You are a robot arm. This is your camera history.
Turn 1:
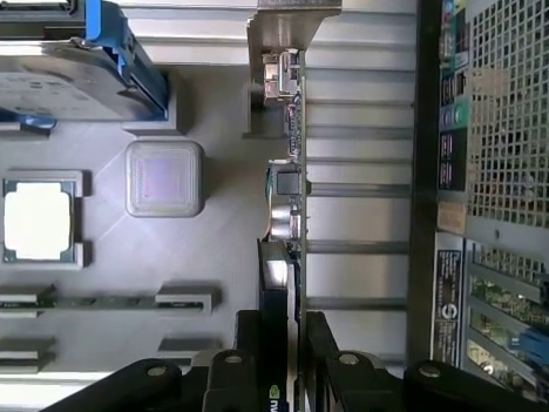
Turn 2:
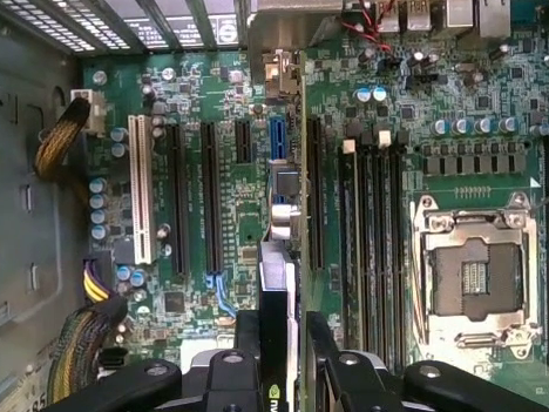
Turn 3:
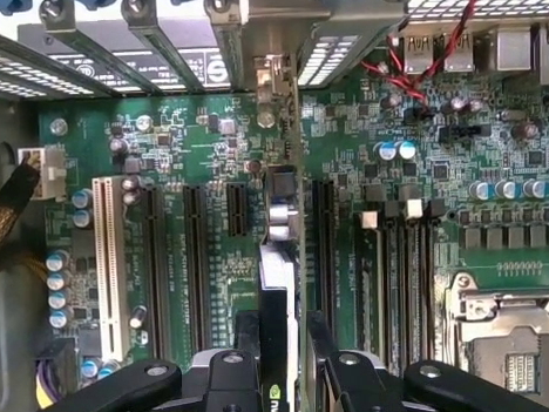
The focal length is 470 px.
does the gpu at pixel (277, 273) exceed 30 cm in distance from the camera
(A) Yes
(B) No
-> B
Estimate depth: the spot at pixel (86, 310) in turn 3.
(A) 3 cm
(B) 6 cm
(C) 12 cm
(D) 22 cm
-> D
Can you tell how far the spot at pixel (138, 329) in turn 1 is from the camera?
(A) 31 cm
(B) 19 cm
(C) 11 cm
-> A
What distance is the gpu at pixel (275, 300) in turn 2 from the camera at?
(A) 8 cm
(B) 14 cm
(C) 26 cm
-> B
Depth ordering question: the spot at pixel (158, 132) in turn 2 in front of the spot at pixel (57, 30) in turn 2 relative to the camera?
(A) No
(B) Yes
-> A
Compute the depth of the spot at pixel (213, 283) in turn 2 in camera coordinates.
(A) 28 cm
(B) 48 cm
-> A
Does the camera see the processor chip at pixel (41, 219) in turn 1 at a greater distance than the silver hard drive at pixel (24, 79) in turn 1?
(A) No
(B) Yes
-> B
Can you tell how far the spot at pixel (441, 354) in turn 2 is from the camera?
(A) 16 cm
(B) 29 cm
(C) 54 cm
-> B
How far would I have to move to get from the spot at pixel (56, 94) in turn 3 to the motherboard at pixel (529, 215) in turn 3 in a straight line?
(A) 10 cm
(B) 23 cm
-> B
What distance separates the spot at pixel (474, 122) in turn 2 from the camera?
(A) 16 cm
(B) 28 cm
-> B
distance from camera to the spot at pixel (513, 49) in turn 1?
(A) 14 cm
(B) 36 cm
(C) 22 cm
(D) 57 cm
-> C
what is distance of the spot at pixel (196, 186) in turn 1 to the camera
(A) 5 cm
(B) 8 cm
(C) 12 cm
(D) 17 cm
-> D
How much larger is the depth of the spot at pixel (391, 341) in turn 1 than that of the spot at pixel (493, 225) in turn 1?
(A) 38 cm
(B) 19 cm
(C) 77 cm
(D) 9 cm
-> D
